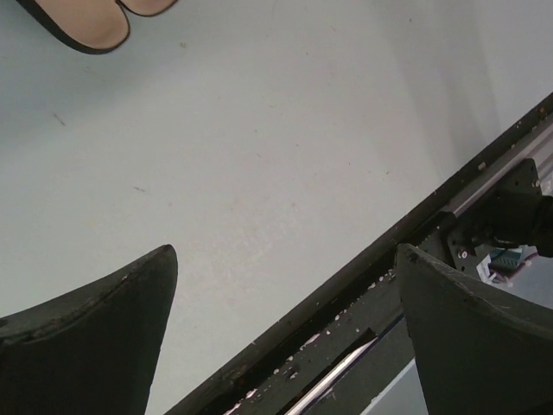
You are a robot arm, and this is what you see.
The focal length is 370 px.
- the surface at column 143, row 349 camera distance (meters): 0.114
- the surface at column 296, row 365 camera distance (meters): 0.365
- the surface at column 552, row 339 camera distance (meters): 0.058
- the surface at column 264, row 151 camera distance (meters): 0.328
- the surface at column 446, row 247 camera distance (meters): 0.442
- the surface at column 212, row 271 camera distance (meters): 0.317
